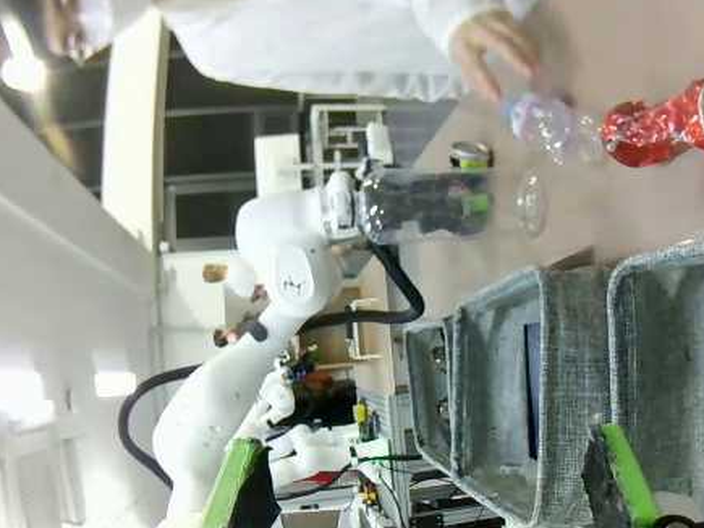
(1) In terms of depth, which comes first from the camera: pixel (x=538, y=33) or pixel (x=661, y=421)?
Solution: pixel (x=661, y=421)
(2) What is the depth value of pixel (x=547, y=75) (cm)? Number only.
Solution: 60.5
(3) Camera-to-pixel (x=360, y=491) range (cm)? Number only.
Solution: 283.8
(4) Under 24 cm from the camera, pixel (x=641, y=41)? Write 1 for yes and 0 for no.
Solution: 0
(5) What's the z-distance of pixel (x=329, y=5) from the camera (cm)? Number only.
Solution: 80.6
